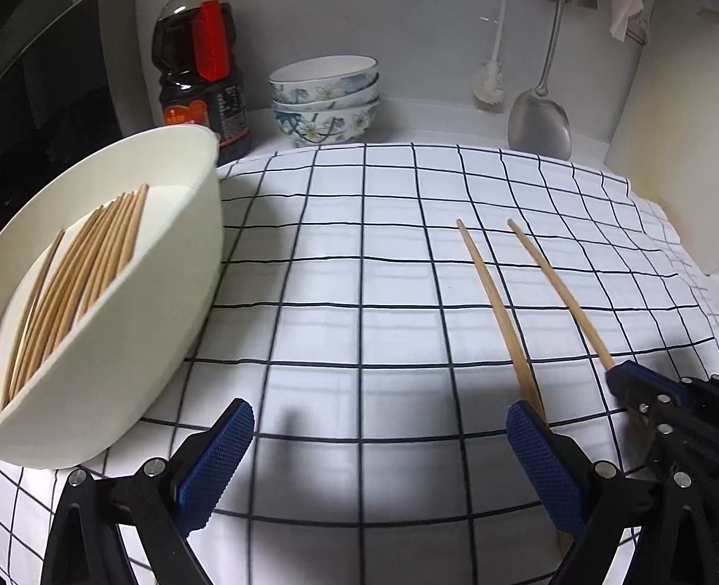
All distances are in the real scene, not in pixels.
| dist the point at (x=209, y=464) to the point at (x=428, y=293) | 15.1 centimetres. |
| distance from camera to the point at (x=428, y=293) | 18.8 centimetres. |
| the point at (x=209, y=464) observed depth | 7.3 centimetres. |
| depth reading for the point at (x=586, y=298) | 18.6 centimetres. |
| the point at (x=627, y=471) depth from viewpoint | 10.4 centimetres. |
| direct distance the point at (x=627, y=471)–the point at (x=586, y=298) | 12.6 centimetres. |
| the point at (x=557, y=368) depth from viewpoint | 15.0 centimetres. |
